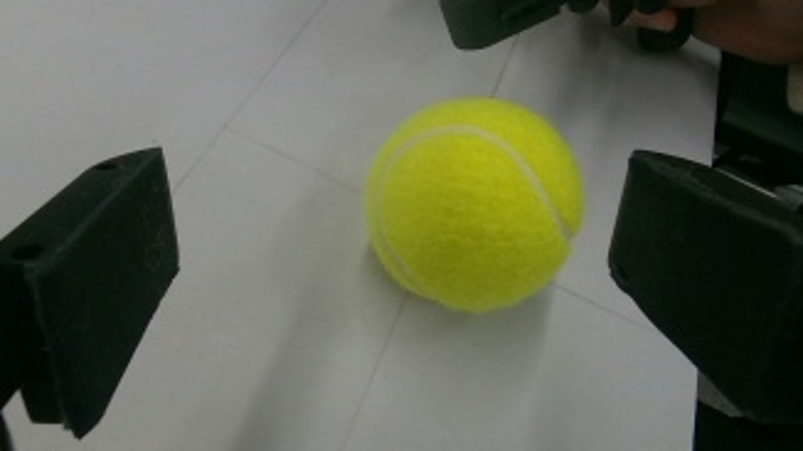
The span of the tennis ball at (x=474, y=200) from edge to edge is 6.1 cm.
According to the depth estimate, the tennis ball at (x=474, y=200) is 14.3 cm from the camera.
